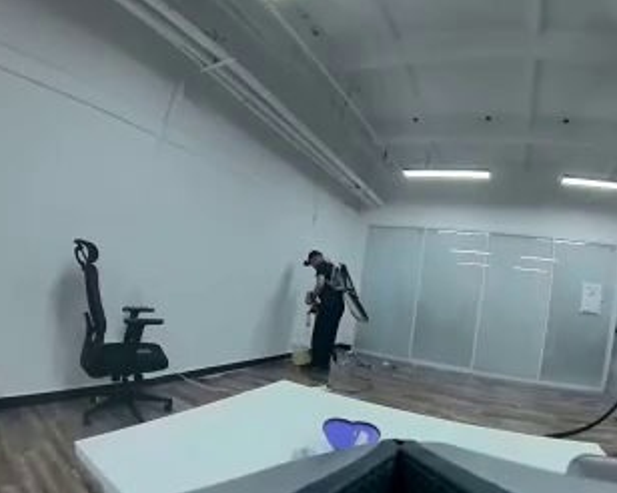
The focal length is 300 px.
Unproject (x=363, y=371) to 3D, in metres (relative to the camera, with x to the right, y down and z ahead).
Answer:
(0.658, 1.600, 3.608)

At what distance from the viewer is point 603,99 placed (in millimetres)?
2362

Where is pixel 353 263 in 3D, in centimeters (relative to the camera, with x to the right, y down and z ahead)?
(76.8, 28.6, 523.2)

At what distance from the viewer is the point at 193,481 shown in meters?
0.35

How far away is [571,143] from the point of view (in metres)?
2.92

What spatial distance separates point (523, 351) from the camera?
11.515ft

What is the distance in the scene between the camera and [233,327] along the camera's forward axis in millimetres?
3252

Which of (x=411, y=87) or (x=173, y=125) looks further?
(x=411, y=87)

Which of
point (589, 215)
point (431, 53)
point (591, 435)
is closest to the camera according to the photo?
point (591, 435)

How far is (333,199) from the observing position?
189.92 inches

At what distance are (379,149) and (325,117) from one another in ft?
3.66

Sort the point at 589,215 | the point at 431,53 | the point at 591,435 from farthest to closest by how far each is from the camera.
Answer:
the point at 589,215 > the point at 431,53 > the point at 591,435

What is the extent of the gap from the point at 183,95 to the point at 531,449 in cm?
336.3

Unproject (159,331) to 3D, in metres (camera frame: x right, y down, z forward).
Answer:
(-1.325, 0.693, 2.574)

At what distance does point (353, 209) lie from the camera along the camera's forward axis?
17.471ft

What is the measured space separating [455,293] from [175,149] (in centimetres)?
413.1

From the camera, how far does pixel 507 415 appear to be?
2.15 m

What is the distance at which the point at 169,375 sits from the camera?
2.59 m

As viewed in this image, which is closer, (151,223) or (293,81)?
(151,223)

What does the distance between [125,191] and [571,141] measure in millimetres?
4834

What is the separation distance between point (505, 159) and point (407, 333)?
3.28 metres

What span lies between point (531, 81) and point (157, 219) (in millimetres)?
3959

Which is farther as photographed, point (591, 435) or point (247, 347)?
point (247, 347)
